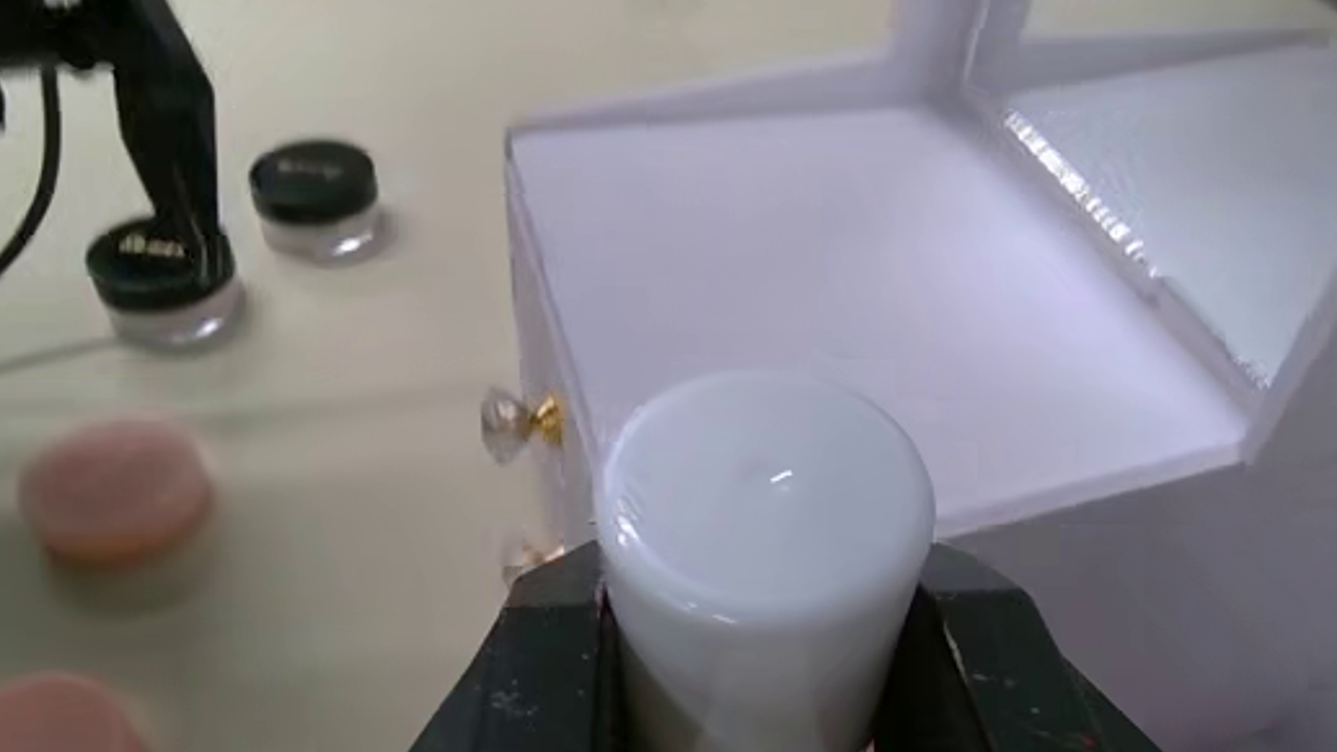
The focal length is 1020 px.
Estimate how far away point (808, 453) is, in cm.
7.8
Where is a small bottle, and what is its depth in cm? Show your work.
Position in the image: (311, 187)
Endpoints: (258, 214), (375, 191)
Apparent size = sqrt((375 - 258)^2 + (214 - 191)^2) = 119 px
True size: about 4.9 cm
Depth = focal length * true size / apparent size = 1020 * 4.9 / 119 = 42.0 cm
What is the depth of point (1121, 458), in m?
0.181
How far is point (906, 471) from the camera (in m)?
0.077
